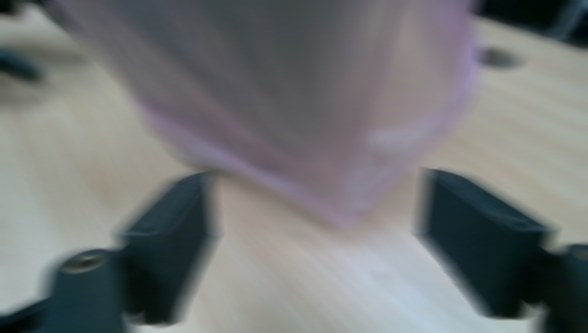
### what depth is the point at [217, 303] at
About 170mm from the camera.

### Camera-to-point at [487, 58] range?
Somewhere near 338mm.

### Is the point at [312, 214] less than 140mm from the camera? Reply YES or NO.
NO

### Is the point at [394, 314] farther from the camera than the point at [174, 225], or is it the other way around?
The farther one is the point at [394, 314].

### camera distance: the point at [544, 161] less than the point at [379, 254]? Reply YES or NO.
NO

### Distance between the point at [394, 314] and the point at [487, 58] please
Looks like 313mm.

